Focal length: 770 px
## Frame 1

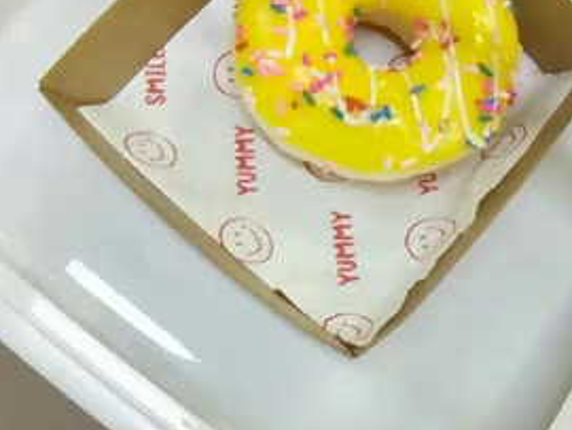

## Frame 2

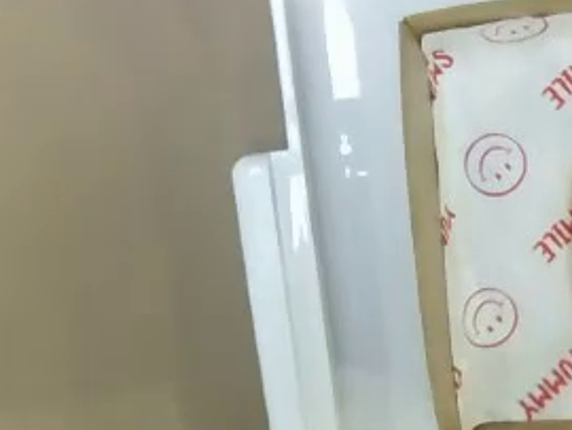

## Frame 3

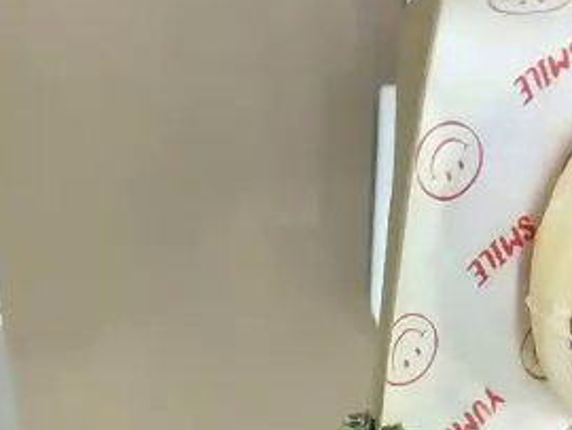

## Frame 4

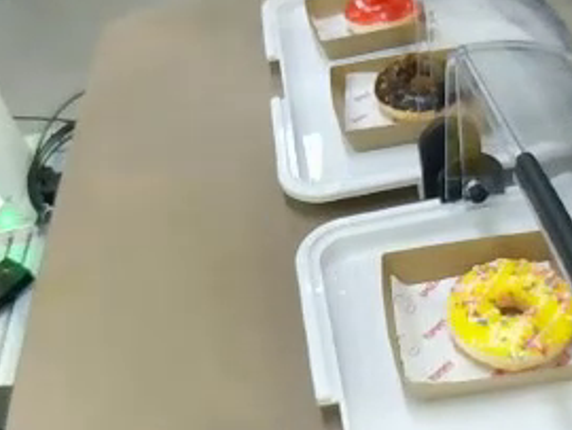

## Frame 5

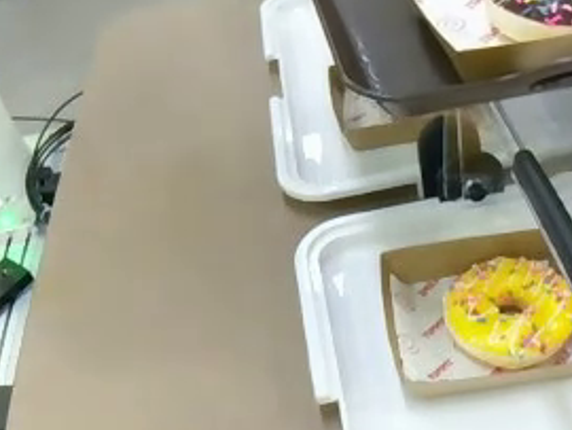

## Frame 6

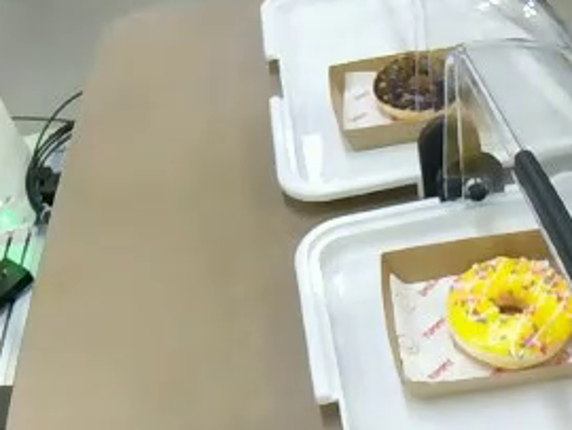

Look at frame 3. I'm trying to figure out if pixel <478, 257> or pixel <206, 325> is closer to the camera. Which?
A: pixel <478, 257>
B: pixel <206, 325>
A
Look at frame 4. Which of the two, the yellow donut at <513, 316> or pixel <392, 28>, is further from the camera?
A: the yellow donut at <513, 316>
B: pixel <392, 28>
B
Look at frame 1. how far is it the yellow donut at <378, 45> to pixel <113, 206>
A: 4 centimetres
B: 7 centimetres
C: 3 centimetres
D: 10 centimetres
D
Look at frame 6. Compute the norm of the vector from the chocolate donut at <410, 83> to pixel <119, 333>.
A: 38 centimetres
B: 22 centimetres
A
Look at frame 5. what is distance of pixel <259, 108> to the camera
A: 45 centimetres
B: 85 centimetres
B
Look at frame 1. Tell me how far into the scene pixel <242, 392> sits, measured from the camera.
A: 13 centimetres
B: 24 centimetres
B
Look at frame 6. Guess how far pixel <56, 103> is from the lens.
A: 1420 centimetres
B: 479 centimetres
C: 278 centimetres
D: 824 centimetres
C
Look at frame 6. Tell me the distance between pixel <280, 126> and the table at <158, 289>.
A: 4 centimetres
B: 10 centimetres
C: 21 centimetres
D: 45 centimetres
C
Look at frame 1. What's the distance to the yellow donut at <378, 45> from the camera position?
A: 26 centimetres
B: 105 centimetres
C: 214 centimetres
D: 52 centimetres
A
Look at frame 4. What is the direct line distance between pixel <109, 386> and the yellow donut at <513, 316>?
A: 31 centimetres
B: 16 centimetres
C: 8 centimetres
A
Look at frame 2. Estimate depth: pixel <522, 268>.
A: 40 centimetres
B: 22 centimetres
B
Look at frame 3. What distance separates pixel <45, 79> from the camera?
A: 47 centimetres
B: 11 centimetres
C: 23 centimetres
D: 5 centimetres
A
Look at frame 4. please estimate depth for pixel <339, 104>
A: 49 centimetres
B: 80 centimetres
B
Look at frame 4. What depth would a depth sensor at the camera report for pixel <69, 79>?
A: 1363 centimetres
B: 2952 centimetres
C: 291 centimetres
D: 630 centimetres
C
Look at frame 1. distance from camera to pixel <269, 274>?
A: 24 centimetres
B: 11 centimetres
A
